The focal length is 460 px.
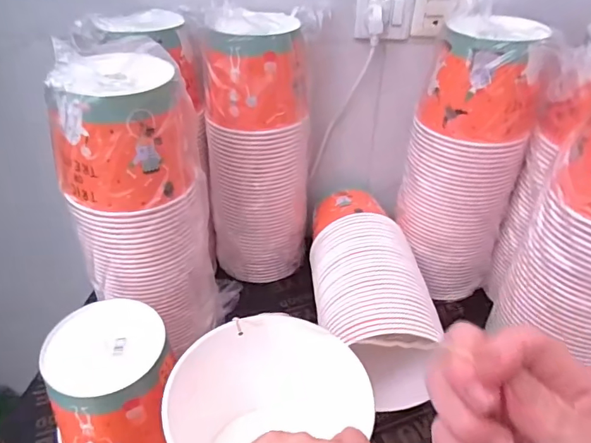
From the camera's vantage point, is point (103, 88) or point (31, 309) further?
point (31, 309)

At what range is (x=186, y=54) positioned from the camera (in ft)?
2.255

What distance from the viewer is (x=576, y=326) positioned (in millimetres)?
558

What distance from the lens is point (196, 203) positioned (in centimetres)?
57.8

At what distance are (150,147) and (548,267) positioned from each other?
18.87 inches

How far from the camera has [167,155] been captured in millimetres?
509

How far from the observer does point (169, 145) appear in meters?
0.506

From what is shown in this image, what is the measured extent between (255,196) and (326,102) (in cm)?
22.6

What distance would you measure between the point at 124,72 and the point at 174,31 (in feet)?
0.549

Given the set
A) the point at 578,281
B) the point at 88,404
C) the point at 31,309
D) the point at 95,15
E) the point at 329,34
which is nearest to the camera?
the point at 88,404

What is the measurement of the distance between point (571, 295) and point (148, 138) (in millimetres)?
510

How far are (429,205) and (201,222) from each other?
0.362m

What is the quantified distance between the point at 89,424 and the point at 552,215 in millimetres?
553

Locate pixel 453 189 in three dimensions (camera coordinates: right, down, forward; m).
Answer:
(0.233, -0.047, 0.701)

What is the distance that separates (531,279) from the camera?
587 millimetres

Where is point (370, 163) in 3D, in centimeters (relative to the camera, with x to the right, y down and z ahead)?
(13.8, -10.7, 86.9)

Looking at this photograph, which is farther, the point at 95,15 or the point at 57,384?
the point at 95,15

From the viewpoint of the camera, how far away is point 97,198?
505 millimetres

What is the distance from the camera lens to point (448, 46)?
0.635 m

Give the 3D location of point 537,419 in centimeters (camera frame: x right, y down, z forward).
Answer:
(10.5, 8.6, 20.5)

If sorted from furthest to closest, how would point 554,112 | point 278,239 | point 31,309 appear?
point 31,309 > point 278,239 > point 554,112

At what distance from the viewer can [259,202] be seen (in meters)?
0.716

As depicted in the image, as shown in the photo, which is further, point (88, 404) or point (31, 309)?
point (31, 309)
